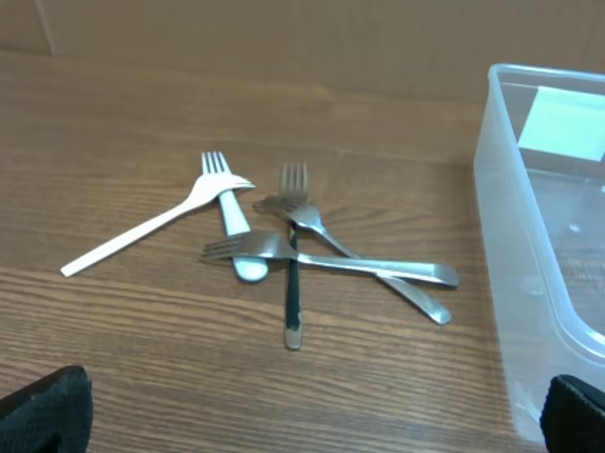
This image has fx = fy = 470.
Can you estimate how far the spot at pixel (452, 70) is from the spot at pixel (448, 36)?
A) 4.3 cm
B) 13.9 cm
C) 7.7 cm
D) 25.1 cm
A
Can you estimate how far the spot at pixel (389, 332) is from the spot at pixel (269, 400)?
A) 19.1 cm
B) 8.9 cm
B
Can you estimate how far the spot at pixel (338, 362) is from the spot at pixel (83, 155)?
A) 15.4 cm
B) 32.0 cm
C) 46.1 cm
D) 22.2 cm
B
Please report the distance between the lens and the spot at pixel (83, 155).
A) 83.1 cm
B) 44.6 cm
B
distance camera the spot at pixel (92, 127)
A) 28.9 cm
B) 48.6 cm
B
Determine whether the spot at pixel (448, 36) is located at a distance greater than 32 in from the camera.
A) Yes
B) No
B
